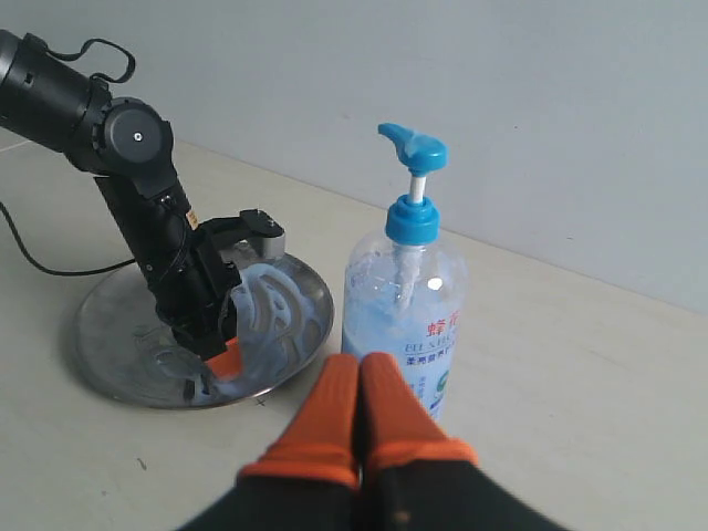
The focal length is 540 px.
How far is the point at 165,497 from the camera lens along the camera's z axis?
1.380 feet

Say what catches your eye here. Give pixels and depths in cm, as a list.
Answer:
- blue bottle [404,300]: 37.2 cm
- steel plate [123,333]: 56.4 cm

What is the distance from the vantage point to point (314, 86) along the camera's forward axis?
78.1 centimetres

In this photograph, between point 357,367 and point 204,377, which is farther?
point 204,377

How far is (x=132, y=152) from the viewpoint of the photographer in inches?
15.04

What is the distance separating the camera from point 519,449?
1.544 ft

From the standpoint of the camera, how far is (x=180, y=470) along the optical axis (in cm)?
44.0

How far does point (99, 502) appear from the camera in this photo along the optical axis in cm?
41.4

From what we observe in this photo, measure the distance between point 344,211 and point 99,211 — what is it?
0.343 meters

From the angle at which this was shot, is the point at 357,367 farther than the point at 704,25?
No

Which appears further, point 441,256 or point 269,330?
point 269,330

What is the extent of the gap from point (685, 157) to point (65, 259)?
0.710 m

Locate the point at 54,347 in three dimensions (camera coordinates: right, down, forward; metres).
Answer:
(-0.294, 0.103, 0.545)

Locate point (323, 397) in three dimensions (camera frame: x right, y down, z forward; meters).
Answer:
(-0.005, 0.027, 0.095)

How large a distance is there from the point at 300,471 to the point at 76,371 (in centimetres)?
52.2

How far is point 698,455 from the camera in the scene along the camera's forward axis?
18.72 inches

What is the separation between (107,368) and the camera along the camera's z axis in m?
0.519

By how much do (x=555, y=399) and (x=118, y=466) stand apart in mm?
388
